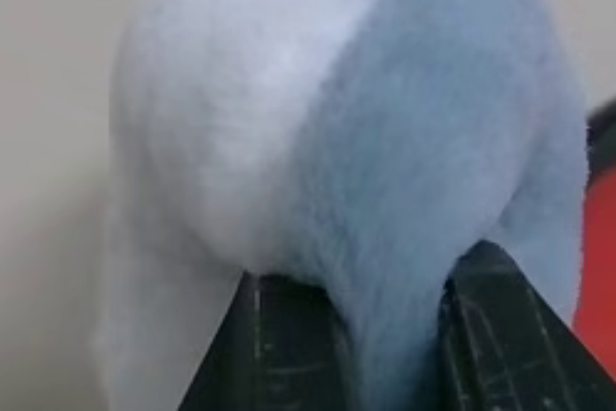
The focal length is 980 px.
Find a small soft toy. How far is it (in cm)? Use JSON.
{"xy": [347, 90], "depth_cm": 7.8}
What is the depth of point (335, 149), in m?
0.076
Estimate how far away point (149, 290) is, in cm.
10.3
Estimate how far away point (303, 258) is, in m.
0.077
